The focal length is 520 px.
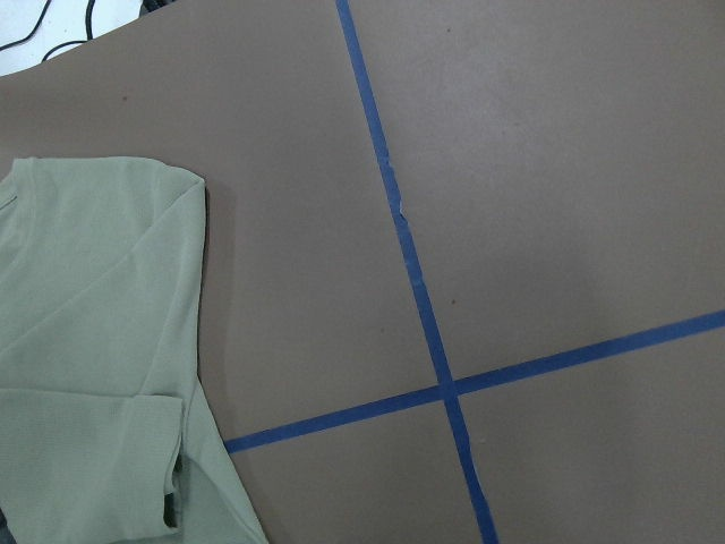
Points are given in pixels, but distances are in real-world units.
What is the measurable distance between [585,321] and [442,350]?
95mm

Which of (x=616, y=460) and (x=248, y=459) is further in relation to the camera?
(x=248, y=459)

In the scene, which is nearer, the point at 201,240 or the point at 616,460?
the point at 616,460

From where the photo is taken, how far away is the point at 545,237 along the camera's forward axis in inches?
14.22

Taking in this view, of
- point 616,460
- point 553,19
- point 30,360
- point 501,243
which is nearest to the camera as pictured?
point 616,460

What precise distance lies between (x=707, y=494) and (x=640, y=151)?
220 mm

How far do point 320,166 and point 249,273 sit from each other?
0.102m

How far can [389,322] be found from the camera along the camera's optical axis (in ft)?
1.235

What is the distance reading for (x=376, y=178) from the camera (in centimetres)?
40.2

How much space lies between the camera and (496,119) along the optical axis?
387 millimetres

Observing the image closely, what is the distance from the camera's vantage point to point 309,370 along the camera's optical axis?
1.260 feet

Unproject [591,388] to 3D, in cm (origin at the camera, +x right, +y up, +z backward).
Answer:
(14.6, -7.5, -33.5)

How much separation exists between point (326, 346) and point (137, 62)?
12.76 inches

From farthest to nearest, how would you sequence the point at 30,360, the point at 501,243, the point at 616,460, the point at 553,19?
1. the point at 30,360
2. the point at 553,19
3. the point at 501,243
4. the point at 616,460

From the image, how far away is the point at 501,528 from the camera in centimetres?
33.1

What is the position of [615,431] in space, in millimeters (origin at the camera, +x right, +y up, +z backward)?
(157, -100, -326)

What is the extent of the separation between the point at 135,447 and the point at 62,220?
21.5cm

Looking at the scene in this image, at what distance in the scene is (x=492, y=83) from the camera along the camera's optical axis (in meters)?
0.394

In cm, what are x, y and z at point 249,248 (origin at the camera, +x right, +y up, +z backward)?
(-9.1, 1.7, -41.7)

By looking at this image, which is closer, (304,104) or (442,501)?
(442,501)

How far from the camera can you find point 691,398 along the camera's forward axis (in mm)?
320

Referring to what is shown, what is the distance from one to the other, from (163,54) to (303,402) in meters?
0.339

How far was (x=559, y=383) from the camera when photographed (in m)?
0.340
